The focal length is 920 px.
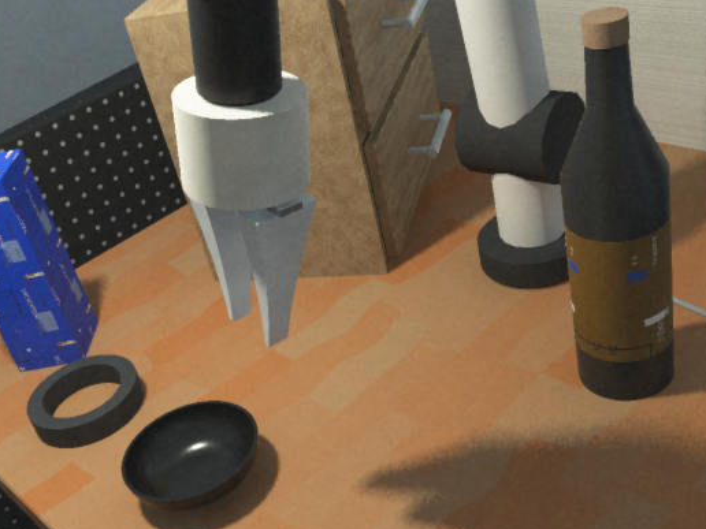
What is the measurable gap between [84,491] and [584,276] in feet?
1.473

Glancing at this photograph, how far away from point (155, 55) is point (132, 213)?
481 mm

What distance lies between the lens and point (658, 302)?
68.6 centimetres

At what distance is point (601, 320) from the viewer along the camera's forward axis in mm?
696

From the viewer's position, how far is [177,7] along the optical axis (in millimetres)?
865

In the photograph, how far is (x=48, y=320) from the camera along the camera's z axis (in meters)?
0.913

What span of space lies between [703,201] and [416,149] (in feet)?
0.994

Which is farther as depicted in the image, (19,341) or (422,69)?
(422,69)

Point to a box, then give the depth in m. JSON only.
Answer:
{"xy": [15, 259], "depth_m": 0.875}

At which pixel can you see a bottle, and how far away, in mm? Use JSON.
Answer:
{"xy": [617, 227], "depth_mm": 646}

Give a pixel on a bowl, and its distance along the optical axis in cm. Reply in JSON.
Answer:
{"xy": [192, 455], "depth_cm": 77.6}

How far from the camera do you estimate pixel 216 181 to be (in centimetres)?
53.2

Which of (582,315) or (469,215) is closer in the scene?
(582,315)

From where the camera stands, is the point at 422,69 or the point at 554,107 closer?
the point at 554,107

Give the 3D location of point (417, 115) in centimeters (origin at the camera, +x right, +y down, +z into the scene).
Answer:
(7.5, -17.3, 107.2)

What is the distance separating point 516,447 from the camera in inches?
28.04

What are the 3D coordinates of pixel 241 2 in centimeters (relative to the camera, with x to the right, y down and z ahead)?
(-5.9, -13.9, 49.0)

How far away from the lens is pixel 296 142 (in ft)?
1.760

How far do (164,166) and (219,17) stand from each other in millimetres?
872

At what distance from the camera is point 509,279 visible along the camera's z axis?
885mm
